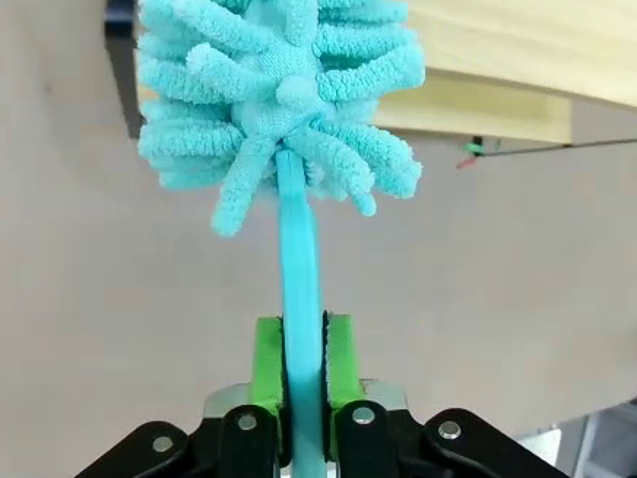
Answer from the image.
Question: Quick one: depth of the surface at (628, 297)? [mm]
Answer: 750

Question: How far into the scene is the teal duster at (275, 35), counting from the camera? [mm]
Answer: 133

Question: How much distance lies between the teal duster at (275, 35) and the surface at (623, 429), point to point? [mm]
Answer: 2346

Question: Where along the depth axis is the surface at (19, 60), counting from the camera? [mm]
Answer: 456

Question: What's the z-distance of the surface at (623, 429) from the camera? [mm]
Answer: 1884

Question: What's the spatial distance between the surface at (19, 60) and the surface at (624, 151)? [mm]
Answer: 823

